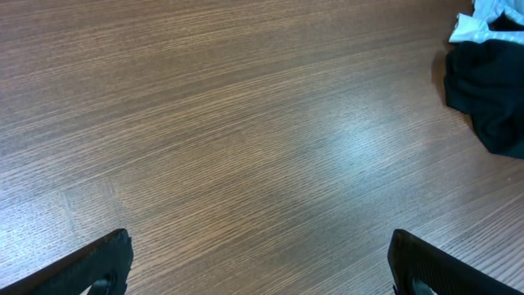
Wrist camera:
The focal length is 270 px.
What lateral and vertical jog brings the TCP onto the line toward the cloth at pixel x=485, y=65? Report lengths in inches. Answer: Right by 11.6in and up by 0.7in.
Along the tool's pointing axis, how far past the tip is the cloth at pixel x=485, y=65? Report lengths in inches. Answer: 11.4in.
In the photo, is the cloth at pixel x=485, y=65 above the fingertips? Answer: Yes.
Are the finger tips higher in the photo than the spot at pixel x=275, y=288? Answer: Yes.
